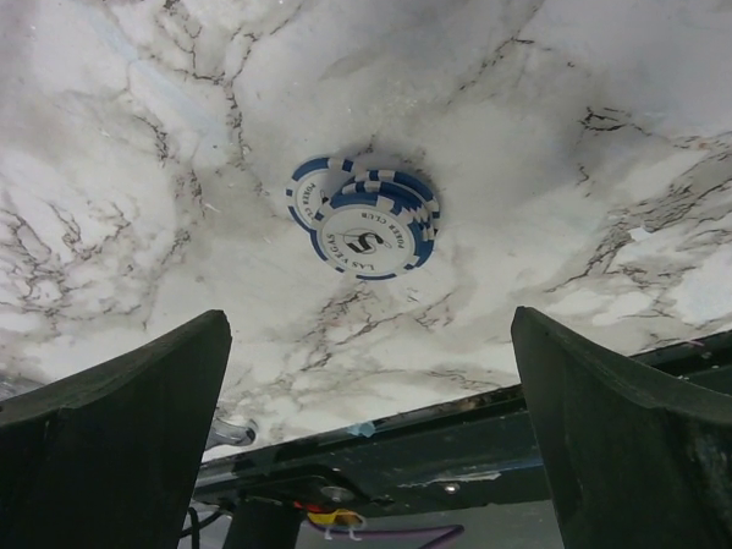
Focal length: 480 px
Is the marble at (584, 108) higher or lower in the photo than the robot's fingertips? Higher
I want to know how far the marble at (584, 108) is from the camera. 14.4 cm
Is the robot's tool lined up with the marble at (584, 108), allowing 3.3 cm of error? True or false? False
